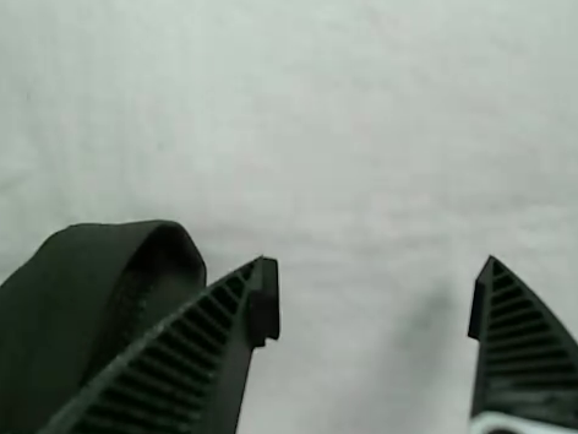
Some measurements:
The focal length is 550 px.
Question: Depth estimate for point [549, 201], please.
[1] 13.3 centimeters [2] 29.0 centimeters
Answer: 1

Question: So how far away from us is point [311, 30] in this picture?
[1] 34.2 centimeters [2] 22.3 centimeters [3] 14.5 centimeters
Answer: 3

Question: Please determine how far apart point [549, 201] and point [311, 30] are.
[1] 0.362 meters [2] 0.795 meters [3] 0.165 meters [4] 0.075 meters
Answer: 4

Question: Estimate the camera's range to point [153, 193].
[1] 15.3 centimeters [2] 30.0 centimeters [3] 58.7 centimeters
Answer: 1

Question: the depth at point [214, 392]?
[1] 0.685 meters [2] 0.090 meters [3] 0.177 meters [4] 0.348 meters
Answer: 2

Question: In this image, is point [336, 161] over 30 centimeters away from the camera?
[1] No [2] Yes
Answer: 1

